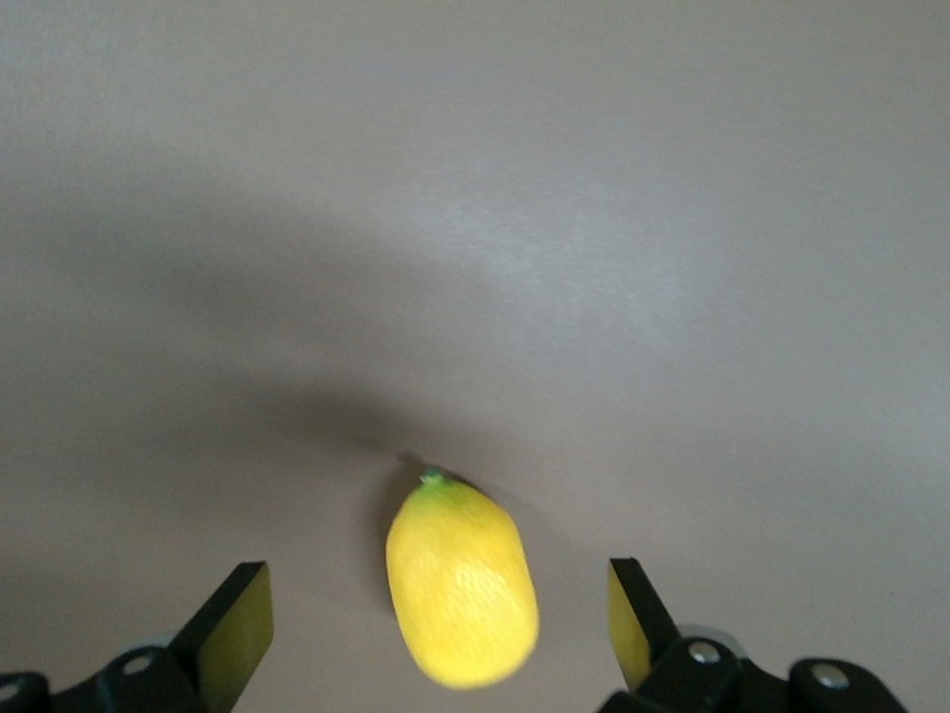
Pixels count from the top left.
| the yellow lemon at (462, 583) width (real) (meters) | 0.055 |
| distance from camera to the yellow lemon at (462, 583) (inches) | 8.5 |
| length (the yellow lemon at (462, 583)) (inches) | 3.4 |
